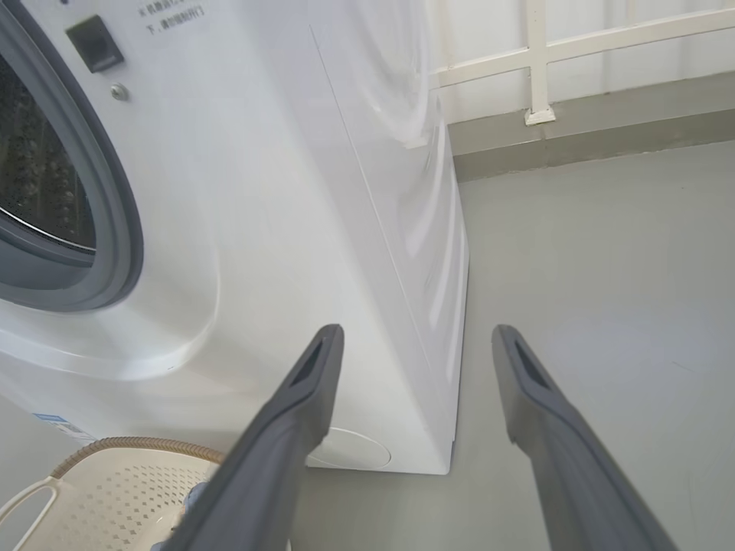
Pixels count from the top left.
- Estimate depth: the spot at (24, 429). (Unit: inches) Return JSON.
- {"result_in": 27.2}
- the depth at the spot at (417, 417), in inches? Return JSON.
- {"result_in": 12.2}
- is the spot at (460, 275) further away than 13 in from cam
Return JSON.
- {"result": true}
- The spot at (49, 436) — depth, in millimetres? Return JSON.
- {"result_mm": 662}
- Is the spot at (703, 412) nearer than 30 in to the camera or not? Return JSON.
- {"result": true}
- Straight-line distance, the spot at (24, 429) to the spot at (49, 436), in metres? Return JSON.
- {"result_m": 0.076}
